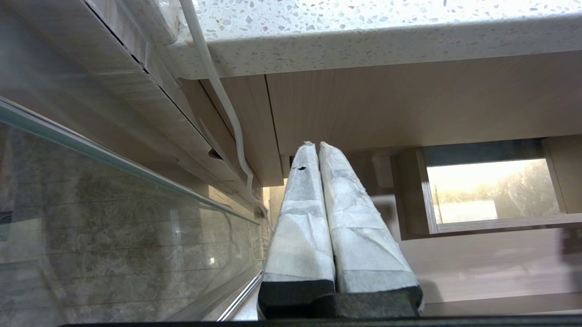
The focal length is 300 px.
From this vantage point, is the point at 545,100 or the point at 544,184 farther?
the point at 544,184

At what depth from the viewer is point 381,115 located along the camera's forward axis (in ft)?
1.088

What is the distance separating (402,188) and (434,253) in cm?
17.0

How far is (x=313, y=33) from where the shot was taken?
0.552ft

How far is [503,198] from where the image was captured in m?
0.736

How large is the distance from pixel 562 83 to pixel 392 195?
18.36 inches

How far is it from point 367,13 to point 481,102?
0.201 meters

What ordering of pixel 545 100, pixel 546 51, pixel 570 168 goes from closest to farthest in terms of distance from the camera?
pixel 546 51, pixel 545 100, pixel 570 168

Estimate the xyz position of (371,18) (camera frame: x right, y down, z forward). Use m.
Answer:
(0.048, -0.087, 0.169)

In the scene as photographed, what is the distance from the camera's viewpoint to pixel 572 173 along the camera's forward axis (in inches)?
27.02

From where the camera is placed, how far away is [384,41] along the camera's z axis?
0.582 ft

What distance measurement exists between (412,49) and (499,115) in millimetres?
220

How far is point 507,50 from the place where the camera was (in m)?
0.196

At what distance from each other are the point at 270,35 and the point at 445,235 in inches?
23.99

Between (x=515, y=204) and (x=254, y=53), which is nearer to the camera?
(x=254, y=53)

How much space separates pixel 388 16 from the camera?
169 millimetres

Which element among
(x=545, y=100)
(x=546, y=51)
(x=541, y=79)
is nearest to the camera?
(x=546, y=51)

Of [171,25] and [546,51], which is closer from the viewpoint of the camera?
[171,25]

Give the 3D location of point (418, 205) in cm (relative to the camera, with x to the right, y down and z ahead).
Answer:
(27.5, 7.3, 62.6)

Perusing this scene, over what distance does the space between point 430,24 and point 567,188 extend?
0.796m

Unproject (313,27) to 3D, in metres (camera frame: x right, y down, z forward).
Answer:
(0.015, -0.082, 0.168)

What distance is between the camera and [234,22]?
6.69 inches

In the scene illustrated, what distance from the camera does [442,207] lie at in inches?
28.67
